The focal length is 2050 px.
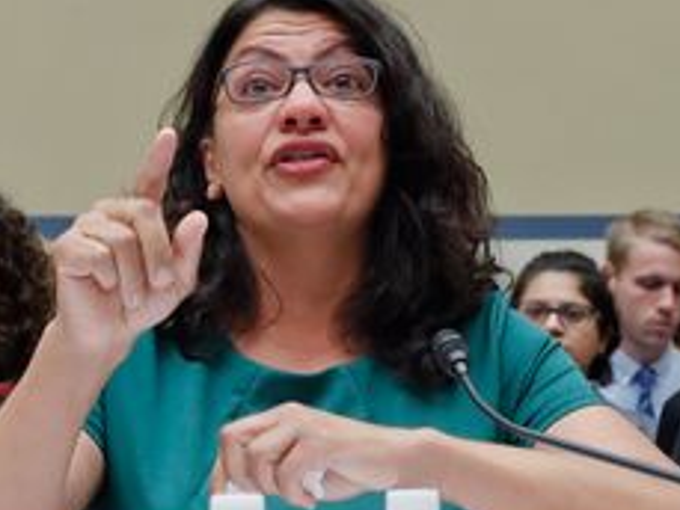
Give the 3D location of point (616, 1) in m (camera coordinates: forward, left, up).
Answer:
(4.96, -0.67, 0.61)

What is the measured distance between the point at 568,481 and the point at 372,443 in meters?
0.19

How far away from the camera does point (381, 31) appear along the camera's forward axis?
194 cm

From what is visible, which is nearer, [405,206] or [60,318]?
[60,318]

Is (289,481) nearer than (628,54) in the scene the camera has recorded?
Yes

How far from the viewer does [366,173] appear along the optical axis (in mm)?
1898

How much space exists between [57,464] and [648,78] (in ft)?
11.6

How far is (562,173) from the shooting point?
4938 millimetres

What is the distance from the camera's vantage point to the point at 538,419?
72.0 inches

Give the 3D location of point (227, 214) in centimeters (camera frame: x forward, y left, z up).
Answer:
(194, 11, 4)

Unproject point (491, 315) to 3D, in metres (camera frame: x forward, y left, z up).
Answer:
(1.93, -0.14, -0.06)

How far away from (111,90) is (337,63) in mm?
3017

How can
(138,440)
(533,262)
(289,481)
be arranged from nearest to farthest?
(289,481), (138,440), (533,262)

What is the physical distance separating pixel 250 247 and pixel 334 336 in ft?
0.37

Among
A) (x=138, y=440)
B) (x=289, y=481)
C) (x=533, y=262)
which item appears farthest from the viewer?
(x=533, y=262)

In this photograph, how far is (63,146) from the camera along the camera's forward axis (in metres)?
4.84

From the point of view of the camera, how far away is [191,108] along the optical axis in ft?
6.51

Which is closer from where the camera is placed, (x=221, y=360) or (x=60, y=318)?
(x=60, y=318)

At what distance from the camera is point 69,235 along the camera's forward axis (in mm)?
1553

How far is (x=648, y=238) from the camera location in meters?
4.41

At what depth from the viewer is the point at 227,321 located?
189 centimetres

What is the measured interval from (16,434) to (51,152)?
3294 millimetres

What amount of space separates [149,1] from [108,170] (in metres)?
0.41
